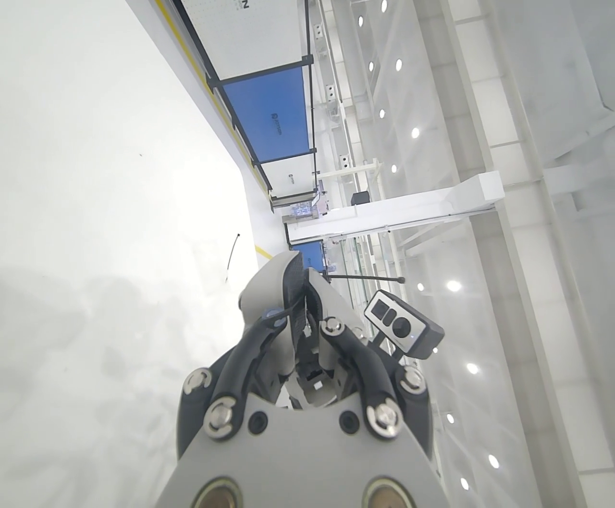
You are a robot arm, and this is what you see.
From the viewpoint of this photo, pixel (451, 413) is 377 cm away.
From the camera's viewpoint, the farther of pixel (285, 339) and pixel (47, 289) is pixel (47, 289).
The estimated depth of pixel (434, 258) from the camera is 370 cm.
With pixel (313, 378) set to zero depth, pixel (247, 133) sits at 169 cm.
